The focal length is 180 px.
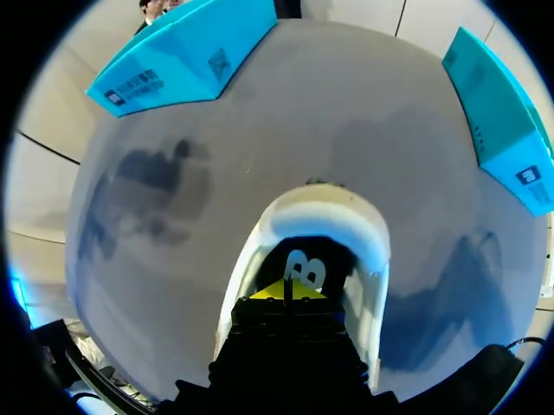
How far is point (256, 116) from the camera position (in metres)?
0.198

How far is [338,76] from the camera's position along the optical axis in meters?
0.199

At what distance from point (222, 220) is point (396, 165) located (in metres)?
0.196

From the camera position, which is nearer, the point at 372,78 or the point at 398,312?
the point at 398,312

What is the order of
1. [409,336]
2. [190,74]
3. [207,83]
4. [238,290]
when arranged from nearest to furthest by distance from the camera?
[238,290], [409,336], [190,74], [207,83]

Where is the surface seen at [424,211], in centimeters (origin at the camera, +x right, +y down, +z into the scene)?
(14.8, -0.1, 16.0)

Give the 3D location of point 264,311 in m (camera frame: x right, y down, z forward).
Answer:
(-0.011, 0.045, 0.074)

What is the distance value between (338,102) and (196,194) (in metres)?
0.204

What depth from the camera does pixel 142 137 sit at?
0.729 feet

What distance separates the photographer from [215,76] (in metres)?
0.183

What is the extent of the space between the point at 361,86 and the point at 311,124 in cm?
10.4

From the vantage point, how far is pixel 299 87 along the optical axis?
0.656ft

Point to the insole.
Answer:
(299, 267)

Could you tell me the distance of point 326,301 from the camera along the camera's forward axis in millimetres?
83

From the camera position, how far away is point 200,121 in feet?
0.681

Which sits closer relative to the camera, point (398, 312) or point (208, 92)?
point (398, 312)

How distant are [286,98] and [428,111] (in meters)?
0.207

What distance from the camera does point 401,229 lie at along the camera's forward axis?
0.525 feet
